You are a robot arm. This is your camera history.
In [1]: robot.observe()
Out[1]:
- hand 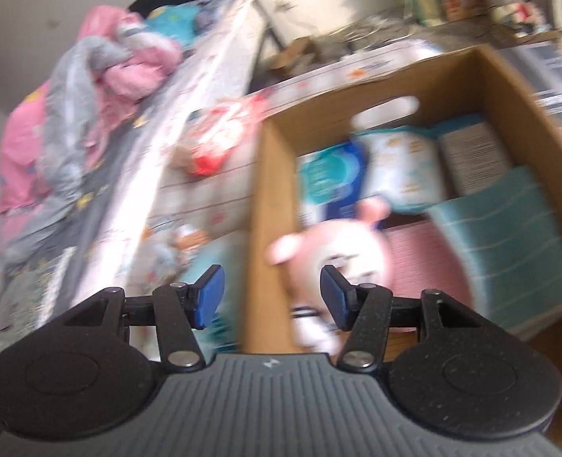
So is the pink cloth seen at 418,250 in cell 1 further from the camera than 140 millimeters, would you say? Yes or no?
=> yes
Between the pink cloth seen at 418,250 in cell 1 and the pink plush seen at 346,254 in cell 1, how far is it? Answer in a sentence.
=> Taking depth into account, the pink plush seen at 346,254 in cell 1 and the pink cloth seen at 418,250 in cell 1 are 76 millimeters apart.
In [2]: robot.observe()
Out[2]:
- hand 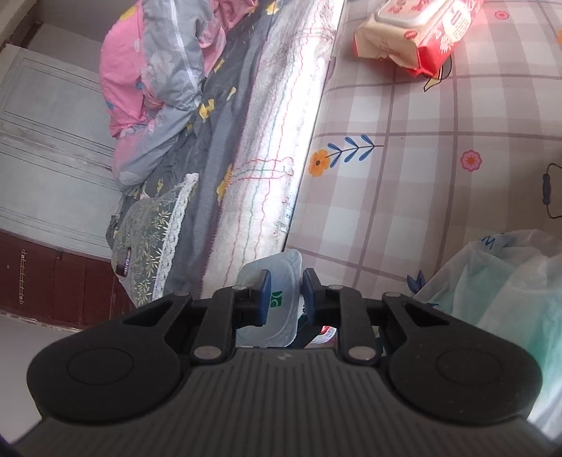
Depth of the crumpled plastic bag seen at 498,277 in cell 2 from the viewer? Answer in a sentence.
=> The z-distance from the camera to the crumpled plastic bag seen at 498,277 in cell 2 is 122 millimeters.
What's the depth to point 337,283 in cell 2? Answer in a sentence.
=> From where the picture was taken, point 337,283 in cell 2 is about 272 millimeters away.
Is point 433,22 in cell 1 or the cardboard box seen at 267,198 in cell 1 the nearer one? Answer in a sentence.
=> Out of point 433,22 in cell 1 and the cardboard box seen at 267,198 in cell 1, closest to the camera is the cardboard box seen at 267,198 in cell 1.
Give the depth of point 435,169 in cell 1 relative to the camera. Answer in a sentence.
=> Point 435,169 in cell 1 is at a depth of 294 millimeters.
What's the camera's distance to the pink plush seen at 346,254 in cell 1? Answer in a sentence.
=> As far as I can tell, the pink plush seen at 346,254 in cell 1 is 247 millimeters from the camera.
